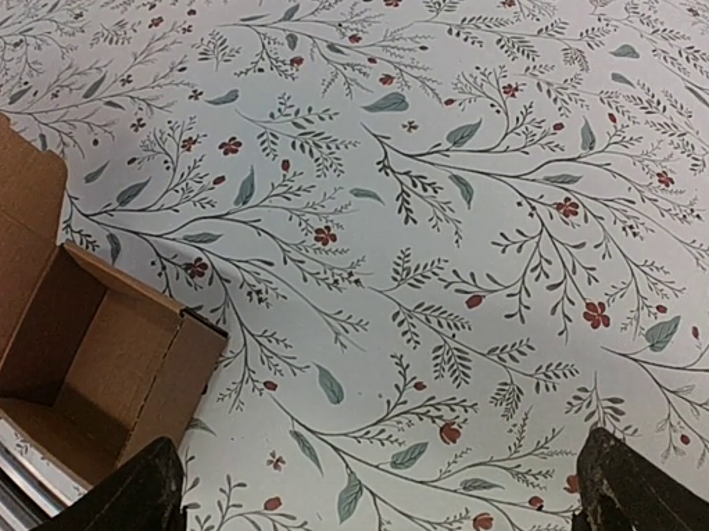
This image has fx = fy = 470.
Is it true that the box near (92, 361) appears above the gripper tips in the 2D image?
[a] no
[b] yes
[b] yes
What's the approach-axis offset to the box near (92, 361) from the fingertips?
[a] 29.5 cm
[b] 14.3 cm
[b] 14.3 cm
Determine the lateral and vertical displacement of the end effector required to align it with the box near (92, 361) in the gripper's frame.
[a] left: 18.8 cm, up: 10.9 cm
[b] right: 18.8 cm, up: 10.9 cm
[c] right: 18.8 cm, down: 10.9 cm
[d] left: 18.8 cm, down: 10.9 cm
[d] left: 18.8 cm, down: 10.9 cm
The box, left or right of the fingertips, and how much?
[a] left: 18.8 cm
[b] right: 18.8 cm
[a] left: 18.8 cm
